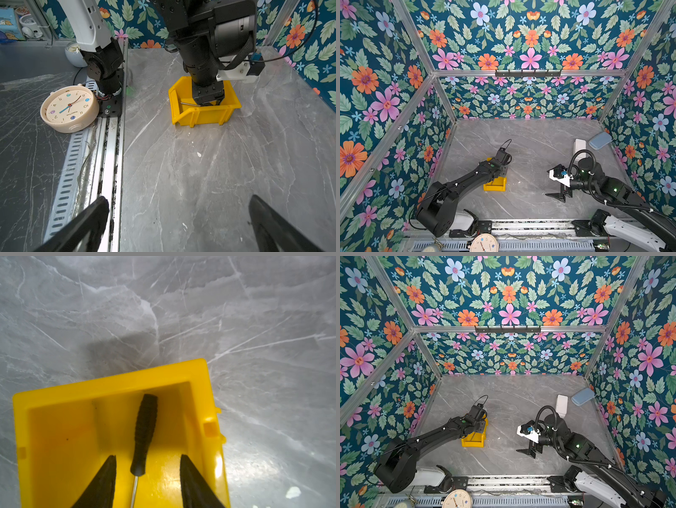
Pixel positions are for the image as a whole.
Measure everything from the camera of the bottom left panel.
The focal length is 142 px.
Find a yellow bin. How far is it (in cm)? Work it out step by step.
Position in the image: (107, 384)
Edges: (17, 448), (220, 432)
Size in pixels = √((220 - 17)² + (448 - 432)²) = 204 px
Physical size ≈ 11.7 cm
Distance = focal length × physical size / size in pixels = 142 × 11.7 / 204 = 8.1 cm
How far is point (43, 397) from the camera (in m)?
0.09
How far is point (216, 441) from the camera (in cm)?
6.9
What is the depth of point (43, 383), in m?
0.17
